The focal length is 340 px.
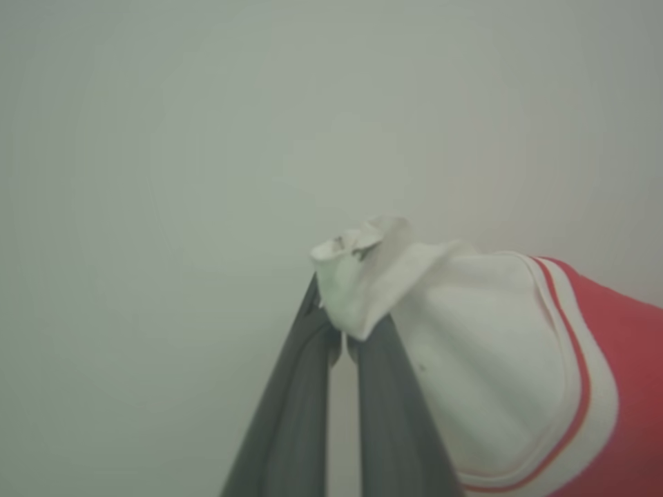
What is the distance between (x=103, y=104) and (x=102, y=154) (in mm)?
31

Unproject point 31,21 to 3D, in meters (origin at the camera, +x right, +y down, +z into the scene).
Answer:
(-0.183, -0.139, 0.202)

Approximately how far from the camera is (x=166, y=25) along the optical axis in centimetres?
20.7

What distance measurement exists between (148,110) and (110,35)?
0.171 ft

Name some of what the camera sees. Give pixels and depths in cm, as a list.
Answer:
- pale wall (126, 139): 21.0 cm

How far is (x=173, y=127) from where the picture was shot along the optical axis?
21.0 cm

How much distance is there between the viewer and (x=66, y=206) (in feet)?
0.691

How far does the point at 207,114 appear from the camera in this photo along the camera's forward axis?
0.210m

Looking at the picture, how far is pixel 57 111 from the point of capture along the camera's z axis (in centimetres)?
20.8

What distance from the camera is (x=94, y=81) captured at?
20.8 centimetres

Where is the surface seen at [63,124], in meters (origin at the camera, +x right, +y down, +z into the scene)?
(-0.162, -0.075, 0.208)

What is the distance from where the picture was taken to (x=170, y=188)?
21.2cm

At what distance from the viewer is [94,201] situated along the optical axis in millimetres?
212

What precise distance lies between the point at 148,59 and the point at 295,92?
3.60 inches

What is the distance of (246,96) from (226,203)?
0.067 metres
